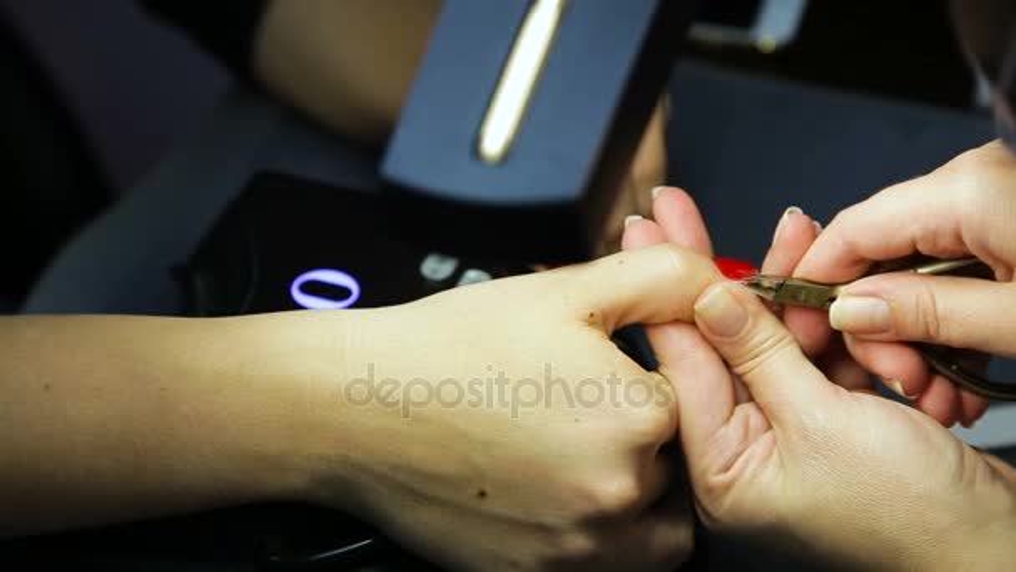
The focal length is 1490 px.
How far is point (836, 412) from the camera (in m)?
0.64
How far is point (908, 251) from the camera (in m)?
0.68
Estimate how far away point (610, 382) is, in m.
0.61
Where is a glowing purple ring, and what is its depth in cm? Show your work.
Position in the image: (326, 280)
Edge pixels: (289, 290), (358, 288)
Span in pixels = √((358 - 289)² + (290 - 288)²) = 69 px
Real span ≈ 3.3 cm
Distance = focal length × real span / span in pixels = 1490 × 3.3 / 69 = 71.3 cm
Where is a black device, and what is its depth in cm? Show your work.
Position in the image: (320, 255)
Edge pixels: (196, 251), (530, 268)
Span in pixels = √((530 - 196)² + (268 - 251)²) = 334 px
Real span ≈ 16.5 cm
Distance = focal length × real span / span in pixels = 1490 × 16.5 / 334 = 73.6 cm
